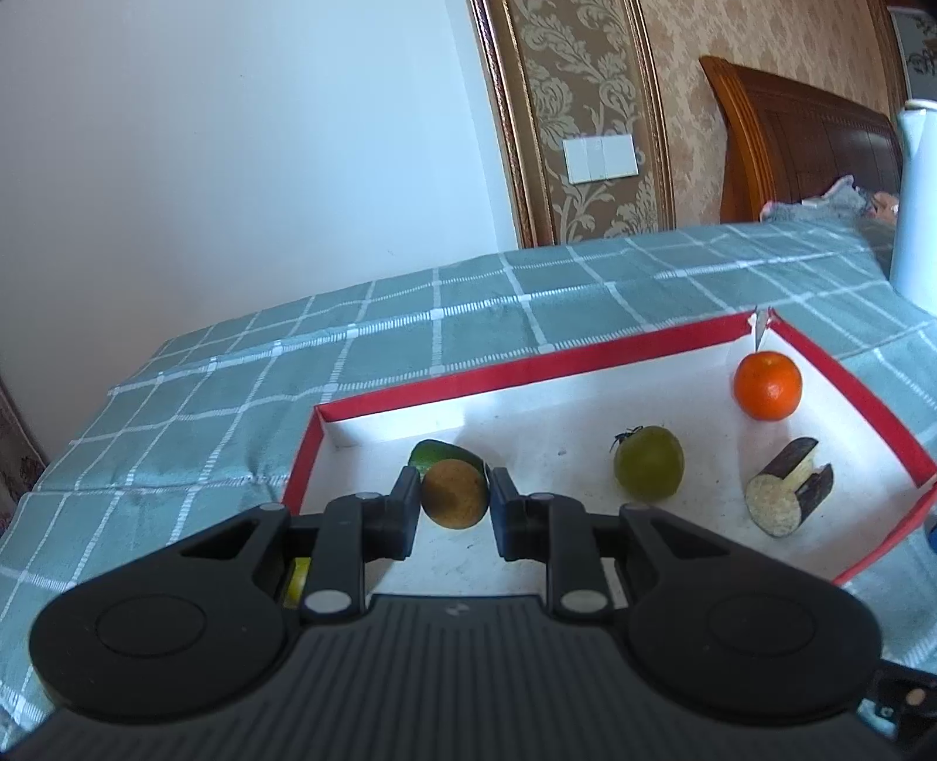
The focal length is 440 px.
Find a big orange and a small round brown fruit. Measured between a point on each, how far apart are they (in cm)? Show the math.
Big orange: pixel (769, 384), depth ≈ 20.0 cm
Small round brown fruit: pixel (454, 495), depth ≈ 13.9 cm
Difference across the image ≈ 18.0 cm
Depth difference = 20.0 − 13.9 = 6.1 cm
Straight-line distance = √(difference across the image² + depth difference²) = √(18.0² + 6.1²) = 19.0 cm
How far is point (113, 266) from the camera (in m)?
0.65
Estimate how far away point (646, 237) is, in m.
0.55
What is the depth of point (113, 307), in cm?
67.4
